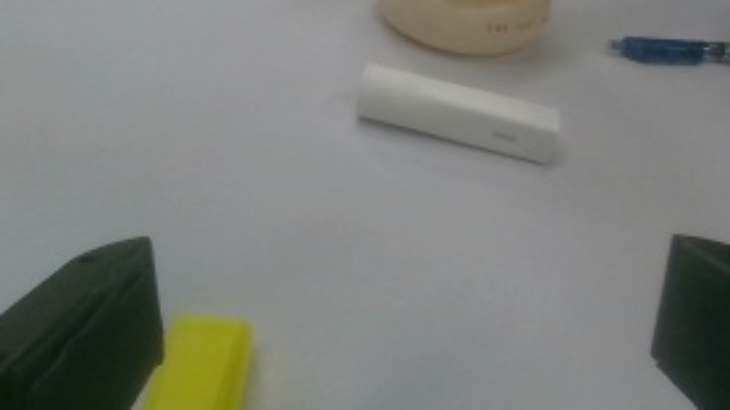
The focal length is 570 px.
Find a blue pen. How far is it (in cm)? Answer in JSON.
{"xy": [644, 48], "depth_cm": 33.4}
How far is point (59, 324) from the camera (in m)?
0.068
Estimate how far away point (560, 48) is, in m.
0.342
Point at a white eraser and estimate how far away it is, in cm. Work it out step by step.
Location: (500, 124)
Opposite edges: (360, 89), (556, 138)
Size in the image = √((556 − 360)² + (138 − 89)²) = 202 px
Real size ≈ 8.7 cm
Distance = focal length × real size / size in the image = 570 × 8.7 / 202 = 24.5 cm
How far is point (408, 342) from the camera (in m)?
0.180
